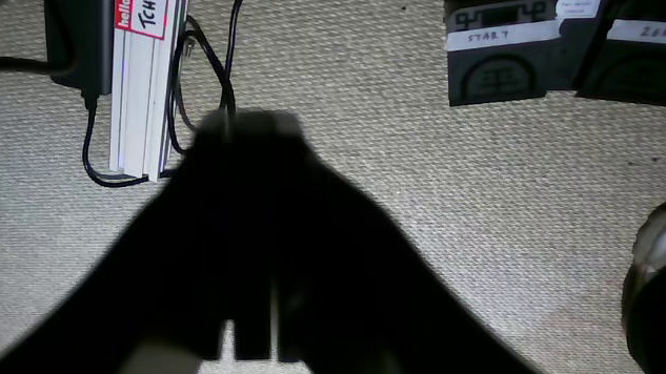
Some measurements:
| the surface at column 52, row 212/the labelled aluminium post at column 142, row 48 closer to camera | The labelled aluminium post at column 142, row 48 |
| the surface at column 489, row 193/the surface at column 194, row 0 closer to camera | The surface at column 194, row 0 |
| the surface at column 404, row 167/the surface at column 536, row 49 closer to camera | The surface at column 536, row 49 |
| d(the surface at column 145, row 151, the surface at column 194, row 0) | 17.4 centimetres |
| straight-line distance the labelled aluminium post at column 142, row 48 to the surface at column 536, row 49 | 37.4 centimetres |
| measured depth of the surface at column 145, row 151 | 63.0 centimetres |
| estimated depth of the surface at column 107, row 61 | 56.0 centimetres |
